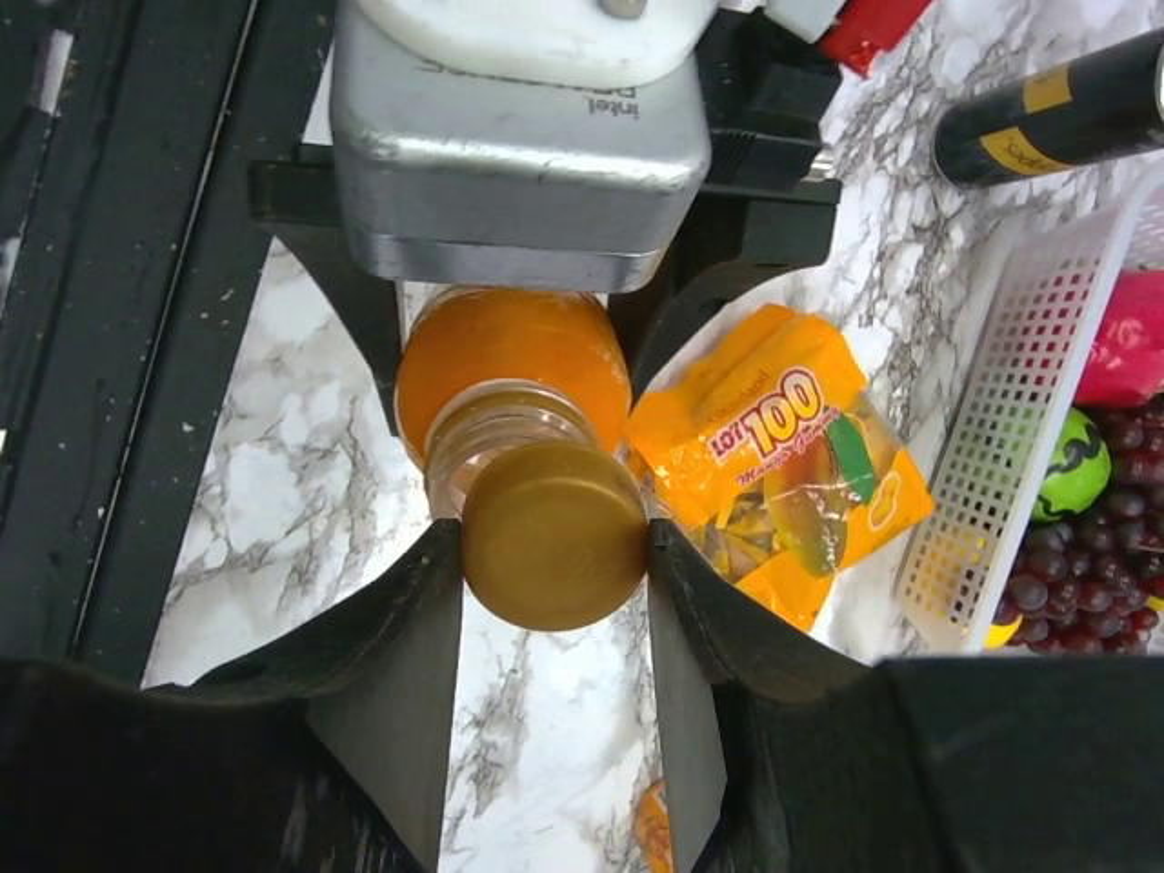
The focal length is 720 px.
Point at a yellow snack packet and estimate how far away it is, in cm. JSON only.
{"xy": [786, 477], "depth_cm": 39.3}
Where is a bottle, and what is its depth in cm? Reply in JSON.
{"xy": [511, 381], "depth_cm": 16.5}
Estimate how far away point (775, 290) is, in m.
0.446
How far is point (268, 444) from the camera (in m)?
0.374
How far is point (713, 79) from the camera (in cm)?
8.4
